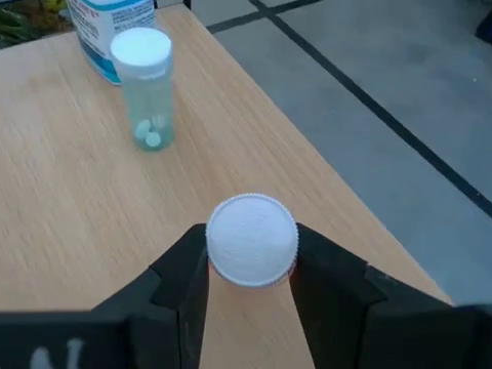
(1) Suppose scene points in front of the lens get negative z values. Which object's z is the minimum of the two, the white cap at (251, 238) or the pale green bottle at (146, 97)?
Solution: the pale green bottle
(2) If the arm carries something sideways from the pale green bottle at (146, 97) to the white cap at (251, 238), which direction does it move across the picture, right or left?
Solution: right
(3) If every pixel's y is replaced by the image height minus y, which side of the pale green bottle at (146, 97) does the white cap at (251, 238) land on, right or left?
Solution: right
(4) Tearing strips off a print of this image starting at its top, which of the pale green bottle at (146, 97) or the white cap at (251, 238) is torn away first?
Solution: the pale green bottle
